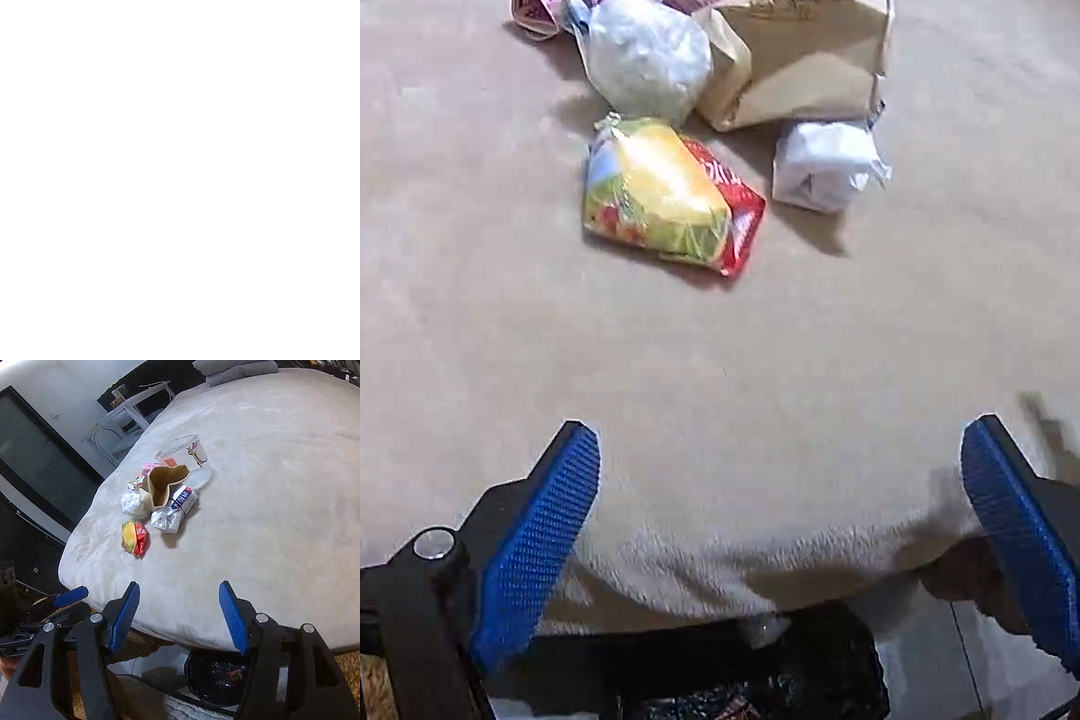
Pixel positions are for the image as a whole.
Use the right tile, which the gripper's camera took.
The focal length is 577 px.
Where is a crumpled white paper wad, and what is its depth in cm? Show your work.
Location: (828, 164)
Opposite edges: (773, 169), (890, 169)
Size in pixels = 890 - 773 = 117 px
Actual size ≈ 4.6 cm
Depth = focal length × actual size / size in pixels = 577 × 4.6 / 117 = 22.7 cm
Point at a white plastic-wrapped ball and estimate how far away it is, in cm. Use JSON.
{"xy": [646, 53], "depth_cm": 19.1}
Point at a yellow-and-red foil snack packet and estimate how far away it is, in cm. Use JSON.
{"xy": [674, 199], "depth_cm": 19.1}
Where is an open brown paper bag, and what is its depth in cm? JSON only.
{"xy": [800, 58], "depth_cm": 22.2}
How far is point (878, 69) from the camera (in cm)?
20.8
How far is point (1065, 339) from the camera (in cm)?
27.6
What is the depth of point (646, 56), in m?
0.191
